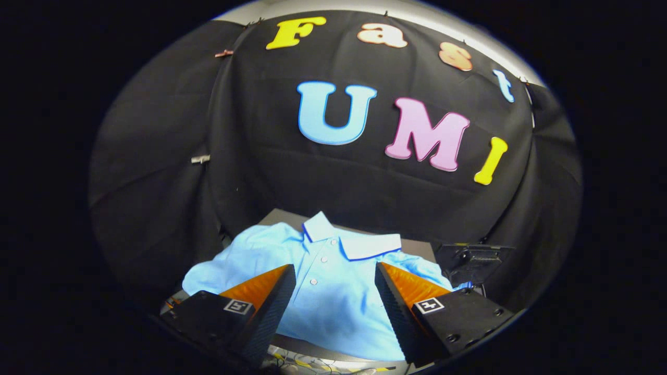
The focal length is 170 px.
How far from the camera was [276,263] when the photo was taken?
8.43 inches

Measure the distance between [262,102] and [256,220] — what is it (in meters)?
0.766

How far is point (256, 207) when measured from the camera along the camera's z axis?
921 mm

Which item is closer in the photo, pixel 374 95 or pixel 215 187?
pixel 374 95

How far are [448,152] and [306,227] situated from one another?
758 millimetres

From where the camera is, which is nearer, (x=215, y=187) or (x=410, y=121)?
(x=410, y=121)

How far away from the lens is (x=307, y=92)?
629 millimetres

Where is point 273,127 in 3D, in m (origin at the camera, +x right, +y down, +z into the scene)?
(-0.303, -0.367, 0.719)

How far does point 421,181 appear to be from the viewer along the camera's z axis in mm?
736

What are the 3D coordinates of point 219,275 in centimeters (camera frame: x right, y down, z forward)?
(-16.0, 12.6, 16.5)

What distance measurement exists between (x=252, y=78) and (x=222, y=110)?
0.270 meters

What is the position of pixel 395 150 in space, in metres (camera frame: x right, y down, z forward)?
(0.257, -0.223, 0.700)

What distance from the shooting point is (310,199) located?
0.845m

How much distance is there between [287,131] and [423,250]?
0.749 meters

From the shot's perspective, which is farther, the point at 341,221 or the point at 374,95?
the point at 341,221

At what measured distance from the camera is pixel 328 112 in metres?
0.664

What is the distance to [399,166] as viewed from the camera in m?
0.726

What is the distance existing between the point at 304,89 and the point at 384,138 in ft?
1.459

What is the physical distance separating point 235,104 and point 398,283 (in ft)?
3.376

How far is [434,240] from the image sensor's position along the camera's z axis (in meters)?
0.855

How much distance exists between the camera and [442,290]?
80 millimetres
